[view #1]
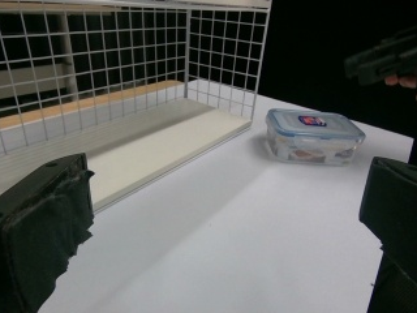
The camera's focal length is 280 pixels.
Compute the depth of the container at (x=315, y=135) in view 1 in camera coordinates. 377 mm
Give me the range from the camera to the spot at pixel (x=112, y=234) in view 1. 255 mm
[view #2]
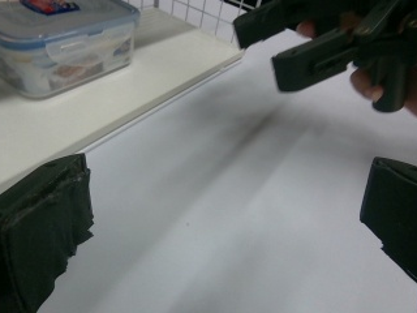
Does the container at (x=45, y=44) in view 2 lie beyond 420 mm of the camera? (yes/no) no
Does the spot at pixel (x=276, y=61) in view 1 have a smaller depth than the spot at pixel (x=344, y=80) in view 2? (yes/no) no
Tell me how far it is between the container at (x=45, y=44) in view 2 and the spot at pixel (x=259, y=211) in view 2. 188 mm
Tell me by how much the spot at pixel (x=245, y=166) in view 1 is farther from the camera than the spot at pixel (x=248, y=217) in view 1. 91 mm
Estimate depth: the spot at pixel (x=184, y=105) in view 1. 534 mm
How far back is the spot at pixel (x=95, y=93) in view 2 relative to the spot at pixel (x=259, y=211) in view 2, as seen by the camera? 36 mm
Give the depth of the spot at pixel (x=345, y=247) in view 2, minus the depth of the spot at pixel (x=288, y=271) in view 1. -41 mm
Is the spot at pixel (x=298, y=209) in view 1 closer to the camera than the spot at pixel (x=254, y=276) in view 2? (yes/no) no
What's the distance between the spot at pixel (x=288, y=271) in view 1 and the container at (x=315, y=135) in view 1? 201 mm
